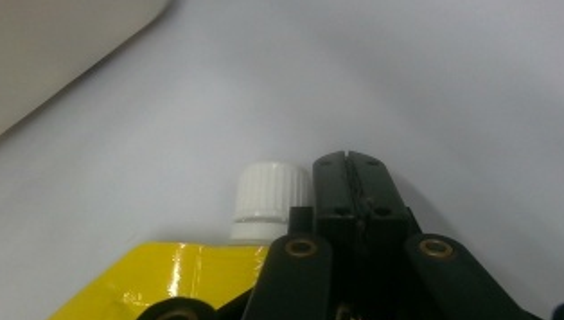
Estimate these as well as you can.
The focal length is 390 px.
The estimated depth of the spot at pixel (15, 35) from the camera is 11.2 cm.
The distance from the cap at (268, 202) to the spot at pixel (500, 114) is 8.0 cm.
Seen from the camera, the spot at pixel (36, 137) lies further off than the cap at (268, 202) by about 4.7 cm.
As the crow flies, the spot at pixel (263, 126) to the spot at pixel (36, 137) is 7.7 cm.
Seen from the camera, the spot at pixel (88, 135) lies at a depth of 13.4 cm.
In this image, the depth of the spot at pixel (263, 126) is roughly 12.7 cm.
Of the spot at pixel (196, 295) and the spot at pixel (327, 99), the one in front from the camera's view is the spot at pixel (196, 295).
